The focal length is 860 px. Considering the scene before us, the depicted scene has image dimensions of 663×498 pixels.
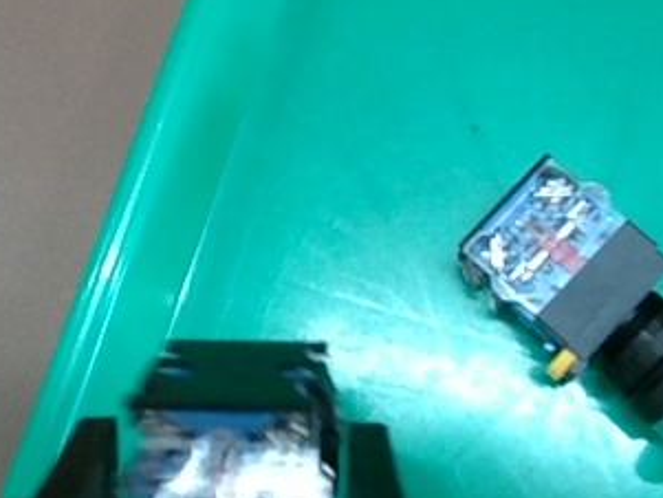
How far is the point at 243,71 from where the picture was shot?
24.8 centimetres

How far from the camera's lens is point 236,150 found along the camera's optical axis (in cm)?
25.1

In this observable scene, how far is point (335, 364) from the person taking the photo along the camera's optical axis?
0.237 metres

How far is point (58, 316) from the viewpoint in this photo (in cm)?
24.7

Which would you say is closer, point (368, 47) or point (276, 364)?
point (276, 364)

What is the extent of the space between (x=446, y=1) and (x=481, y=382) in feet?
0.367

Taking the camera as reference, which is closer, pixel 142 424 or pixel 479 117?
pixel 142 424

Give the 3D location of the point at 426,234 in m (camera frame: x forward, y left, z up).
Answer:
(0.241, -0.026, 0.004)

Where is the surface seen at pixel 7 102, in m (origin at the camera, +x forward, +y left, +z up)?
(0.262, 0.102, 0.046)

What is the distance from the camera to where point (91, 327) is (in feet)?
0.720

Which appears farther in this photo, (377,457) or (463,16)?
(463,16)

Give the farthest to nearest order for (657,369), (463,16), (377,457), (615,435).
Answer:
(463,16)
(615,435)
(657,369)
(377,457)

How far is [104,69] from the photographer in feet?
0.855

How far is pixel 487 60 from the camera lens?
0.815 feet

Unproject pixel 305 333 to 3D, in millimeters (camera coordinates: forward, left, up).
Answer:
(239, 7, -23)

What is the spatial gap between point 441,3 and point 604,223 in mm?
88

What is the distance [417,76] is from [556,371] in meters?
0.094

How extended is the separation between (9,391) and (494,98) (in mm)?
162

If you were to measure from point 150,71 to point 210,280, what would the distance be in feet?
0.227

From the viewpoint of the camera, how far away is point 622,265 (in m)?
0.205

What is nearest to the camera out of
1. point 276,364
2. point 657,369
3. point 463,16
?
point 276,364

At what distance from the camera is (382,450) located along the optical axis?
0.150 metres

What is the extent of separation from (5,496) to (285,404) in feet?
0.330
